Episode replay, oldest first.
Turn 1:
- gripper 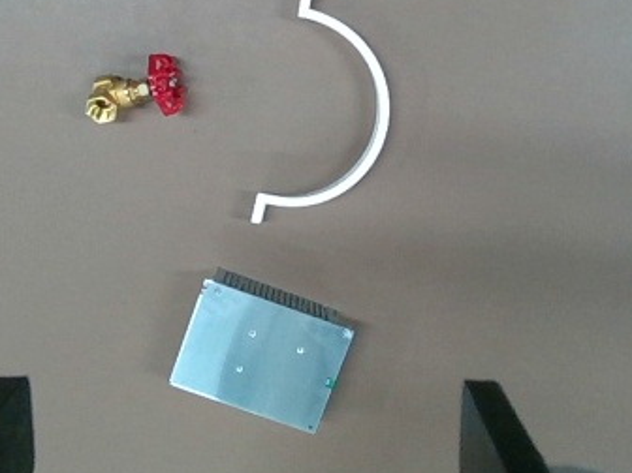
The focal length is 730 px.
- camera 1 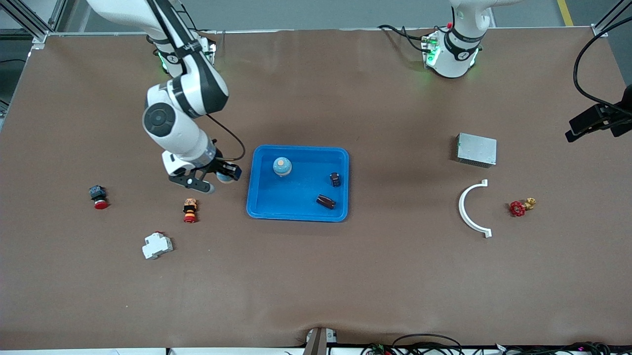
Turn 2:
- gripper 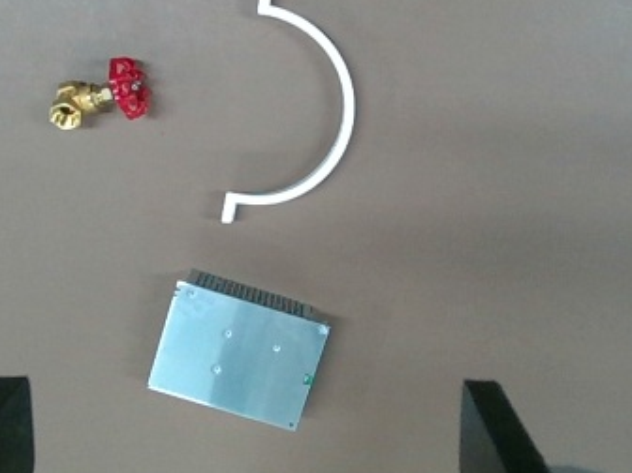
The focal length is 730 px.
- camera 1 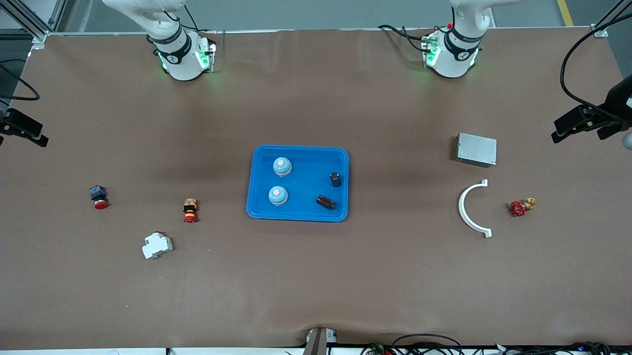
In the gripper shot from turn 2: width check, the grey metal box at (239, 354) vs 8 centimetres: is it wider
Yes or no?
Yes
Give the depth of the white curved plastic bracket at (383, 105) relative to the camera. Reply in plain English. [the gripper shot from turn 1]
59.2 centimetres.
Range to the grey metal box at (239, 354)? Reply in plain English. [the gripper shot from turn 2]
About 60.1 centimetres.
